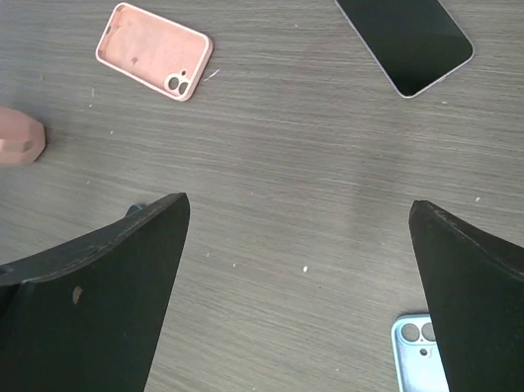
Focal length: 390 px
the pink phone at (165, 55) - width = 8.2 cm.
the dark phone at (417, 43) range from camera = 35.7 cm.
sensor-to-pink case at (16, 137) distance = 48.4 cm.
